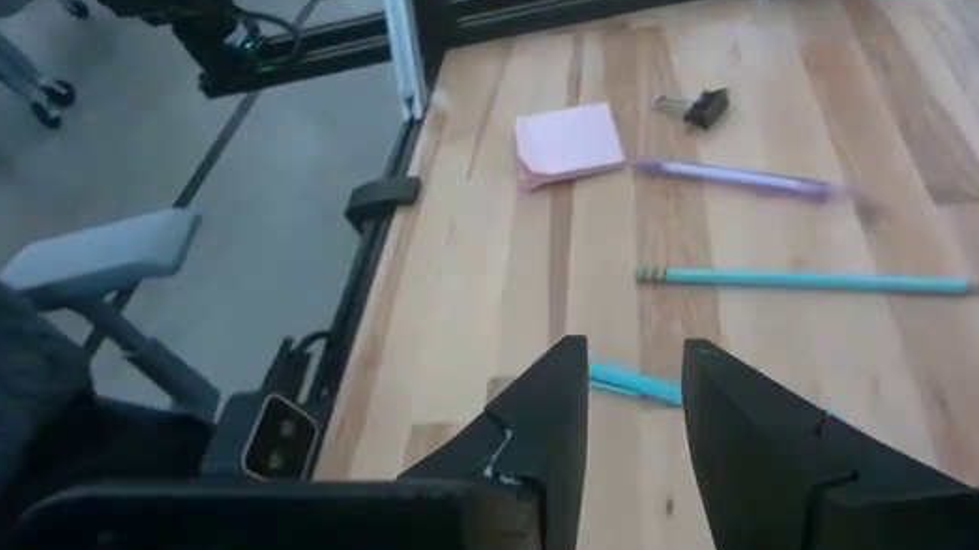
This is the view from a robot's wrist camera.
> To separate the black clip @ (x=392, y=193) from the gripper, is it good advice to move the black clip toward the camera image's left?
yes
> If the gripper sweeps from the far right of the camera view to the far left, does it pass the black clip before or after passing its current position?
after
